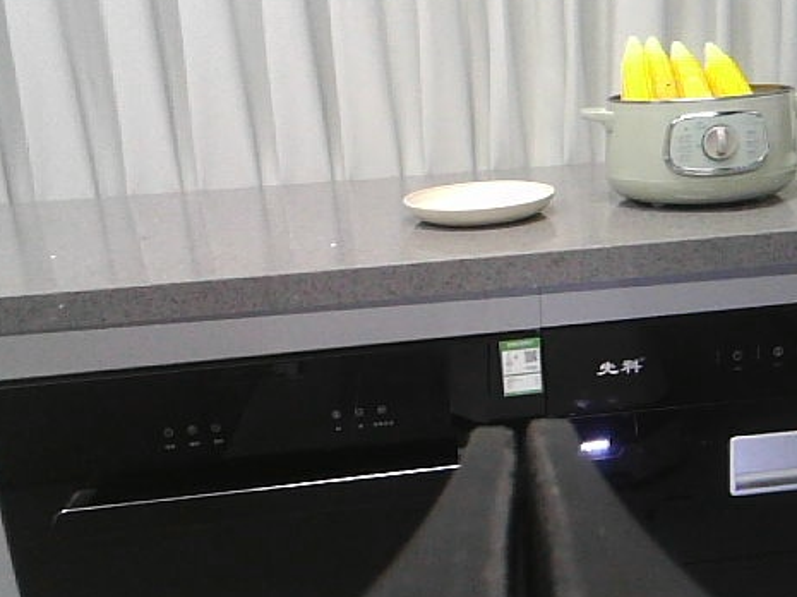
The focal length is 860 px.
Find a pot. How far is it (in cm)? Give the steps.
Location: (683, 150)
Edges: (699, 99), (708, 202)
Apparent size = sqrt((708 - 699)^2 + (202 - 99)^2) = 103 px
Physical size: about 12.0 cm
Distance = focal length * physical size / apparent size = 860 * 12.0 / 103 = 100.2 cm
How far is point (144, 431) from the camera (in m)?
0.904
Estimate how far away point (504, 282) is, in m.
0.902
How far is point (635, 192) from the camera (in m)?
1.066
